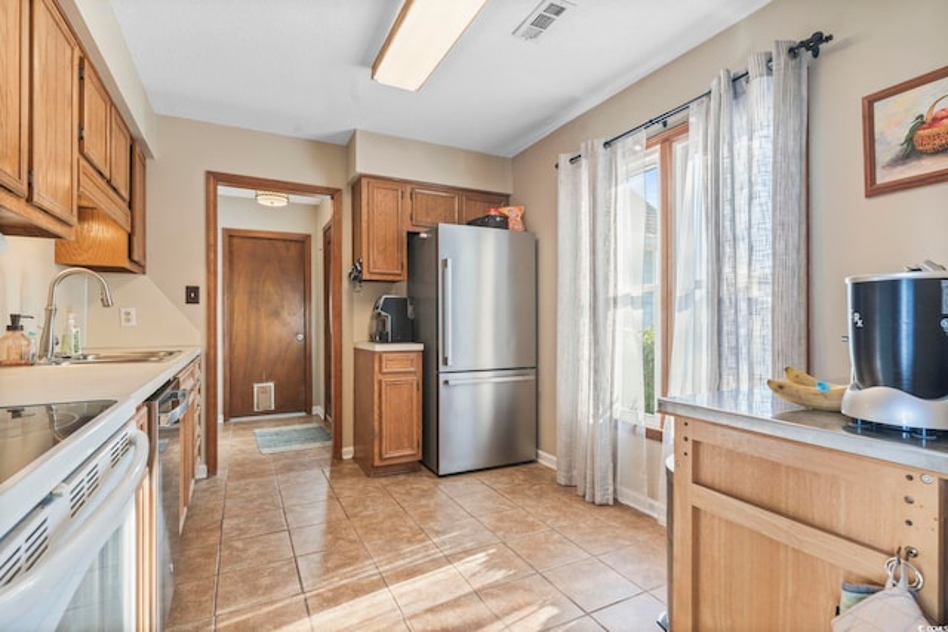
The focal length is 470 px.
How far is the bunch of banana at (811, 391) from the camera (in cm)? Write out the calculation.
Endpoints: (767, 380), (841, 406)
Real span: about 18.8 cm
Span in the image = sqrt((841 - 767)^2 + (406 - 380)^2) = 78 px
Depth = focal length * real span / span in the image = 470 * 18.8 / 78 = 113.3 cm
